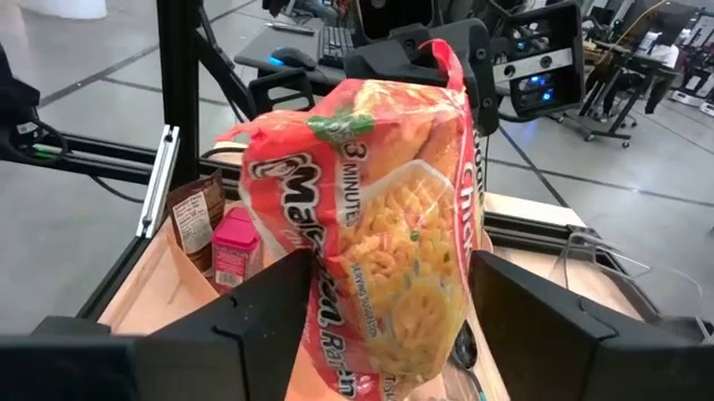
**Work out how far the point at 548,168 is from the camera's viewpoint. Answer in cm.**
Roughly 335.3 cm.

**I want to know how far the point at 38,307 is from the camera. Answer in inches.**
Close to 50.1 in.

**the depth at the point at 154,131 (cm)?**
Depth: 235.4 cm.

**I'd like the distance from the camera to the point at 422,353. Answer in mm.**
It's roughly 114 mm from the lens.

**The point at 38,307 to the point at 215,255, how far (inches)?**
Just about 53.3 in.

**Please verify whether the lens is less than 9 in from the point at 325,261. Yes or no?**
yes

